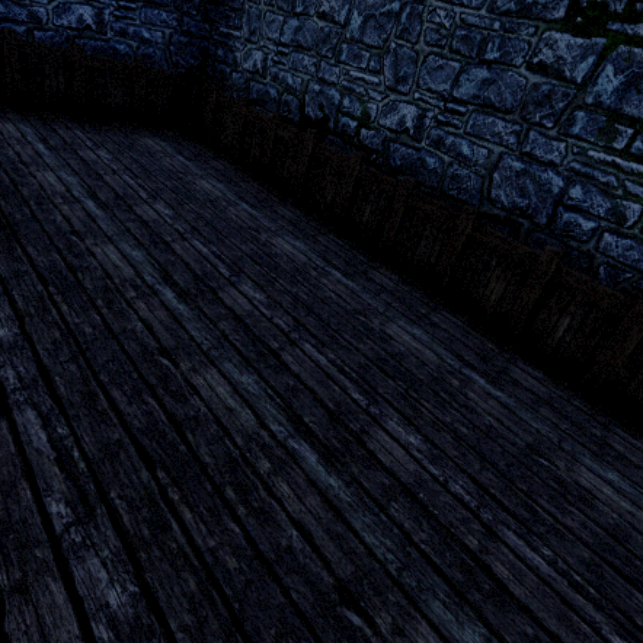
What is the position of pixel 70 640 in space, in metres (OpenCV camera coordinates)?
(-0.94, 1.20, 1.77)

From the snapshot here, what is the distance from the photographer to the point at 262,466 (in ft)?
8.87

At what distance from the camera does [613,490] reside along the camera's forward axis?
333 centimetres

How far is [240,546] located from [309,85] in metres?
6.80

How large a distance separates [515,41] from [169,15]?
6322mm

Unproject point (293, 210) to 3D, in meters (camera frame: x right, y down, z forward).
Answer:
(-0.42, -1.64, 6.88)

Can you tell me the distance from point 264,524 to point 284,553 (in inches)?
7.2

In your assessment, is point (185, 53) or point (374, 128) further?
point (185, 53)

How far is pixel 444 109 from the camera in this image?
18.1 feet

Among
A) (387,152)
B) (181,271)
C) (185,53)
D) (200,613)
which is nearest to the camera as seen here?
(200,613)

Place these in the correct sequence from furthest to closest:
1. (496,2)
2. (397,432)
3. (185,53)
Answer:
(185,53) > (496,2) > (397,432)

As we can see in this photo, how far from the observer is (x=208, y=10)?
8.45 meters

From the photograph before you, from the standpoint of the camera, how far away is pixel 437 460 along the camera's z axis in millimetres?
3122

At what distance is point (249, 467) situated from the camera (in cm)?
267

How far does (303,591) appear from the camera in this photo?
2.15 metres

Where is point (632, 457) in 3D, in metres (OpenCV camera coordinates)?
(2.53, 1.11, 3.75)

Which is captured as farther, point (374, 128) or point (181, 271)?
point (374, 128)

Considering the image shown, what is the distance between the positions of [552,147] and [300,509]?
14.1 ft

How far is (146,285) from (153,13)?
6575mm

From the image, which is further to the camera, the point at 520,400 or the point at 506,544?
the point at 520,400

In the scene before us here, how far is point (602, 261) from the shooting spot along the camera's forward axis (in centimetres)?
451

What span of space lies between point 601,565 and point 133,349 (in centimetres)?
327

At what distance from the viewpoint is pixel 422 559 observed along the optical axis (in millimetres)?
2449
